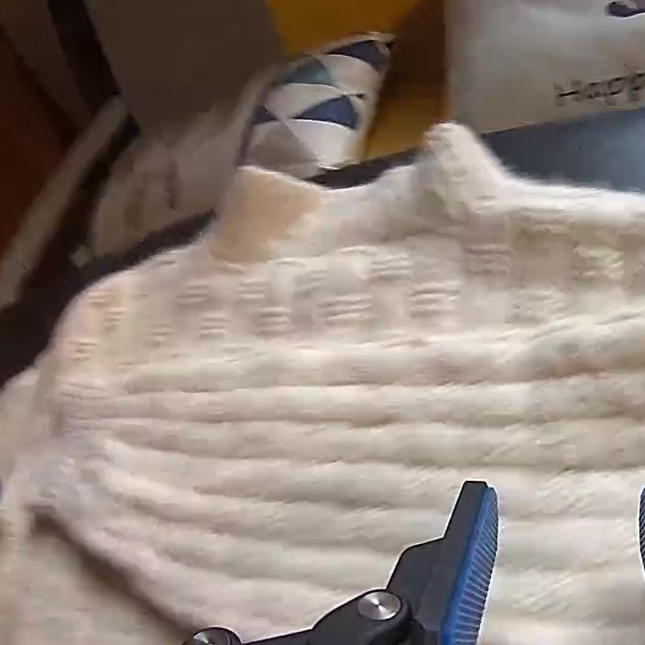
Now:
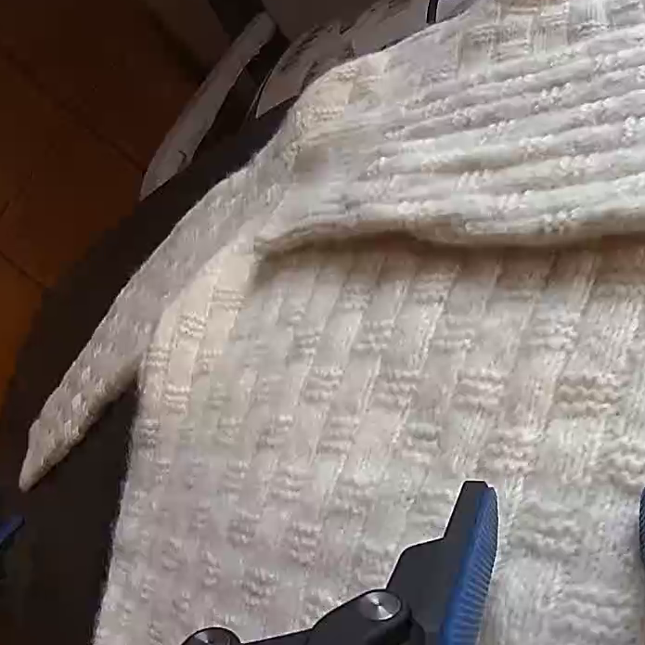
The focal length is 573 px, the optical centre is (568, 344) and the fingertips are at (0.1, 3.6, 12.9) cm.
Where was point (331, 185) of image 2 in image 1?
[70, 466]
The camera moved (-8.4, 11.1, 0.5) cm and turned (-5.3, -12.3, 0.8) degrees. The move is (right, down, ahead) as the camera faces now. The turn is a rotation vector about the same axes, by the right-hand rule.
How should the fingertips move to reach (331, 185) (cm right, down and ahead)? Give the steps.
In image 1: (70, 466)
Lens distortion: too large to triangulate
Estimated depth ~ 24.0 cm
Right of the camera ~ -10.9 cm
Down from the camera ~ -7.3 cm
Offset = (right, down, depth) - fingertips = (-10.9, -7.3, 24.0) - (0.1, 3.6, 12.9) = (-11.0, -10.9, 11.1) cm
Between the fingers? no
